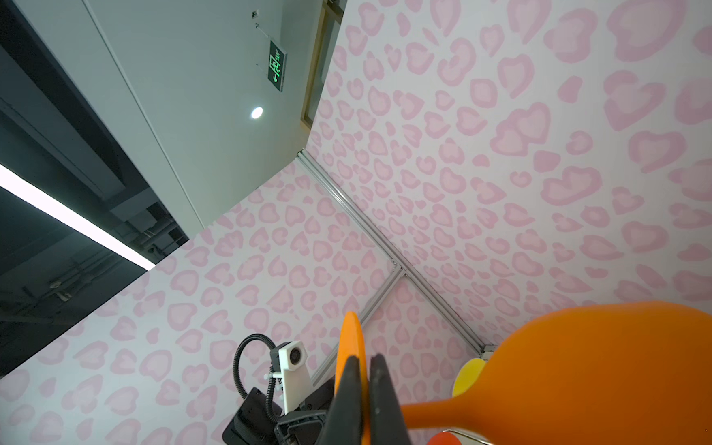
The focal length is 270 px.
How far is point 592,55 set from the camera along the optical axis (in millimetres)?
376

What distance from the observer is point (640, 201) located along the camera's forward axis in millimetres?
433

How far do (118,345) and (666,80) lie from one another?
1173 mm

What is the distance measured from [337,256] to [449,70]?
25.24 inches

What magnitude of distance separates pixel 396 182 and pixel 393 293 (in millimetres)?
393

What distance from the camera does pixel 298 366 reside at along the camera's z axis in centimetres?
40.1

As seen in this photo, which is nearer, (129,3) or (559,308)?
(559,308)

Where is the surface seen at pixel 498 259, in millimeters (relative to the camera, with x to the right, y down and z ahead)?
(380, 93, 716)

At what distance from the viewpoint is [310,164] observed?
1015 millimetres

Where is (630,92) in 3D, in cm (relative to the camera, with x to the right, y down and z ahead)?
(38.8, -17.3, 37.0)

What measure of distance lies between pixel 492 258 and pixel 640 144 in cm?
39.1

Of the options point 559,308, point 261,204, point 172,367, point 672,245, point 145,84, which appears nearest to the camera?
point 672,245

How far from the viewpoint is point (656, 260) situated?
18.34 inches

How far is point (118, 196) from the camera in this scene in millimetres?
2675

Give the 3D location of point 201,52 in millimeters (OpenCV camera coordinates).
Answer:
(-970, -1002, 1711)

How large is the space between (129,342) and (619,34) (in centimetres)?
113.5

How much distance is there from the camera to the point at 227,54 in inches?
73.11

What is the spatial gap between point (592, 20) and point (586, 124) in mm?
139

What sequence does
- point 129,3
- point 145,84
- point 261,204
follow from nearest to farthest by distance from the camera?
point 261,204 < point 129,3 < point 145,84

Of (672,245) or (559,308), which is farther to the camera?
(559,308)

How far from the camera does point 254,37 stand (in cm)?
192.3

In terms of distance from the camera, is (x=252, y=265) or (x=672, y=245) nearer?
(x=672, y=245)

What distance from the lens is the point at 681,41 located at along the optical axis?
316mm
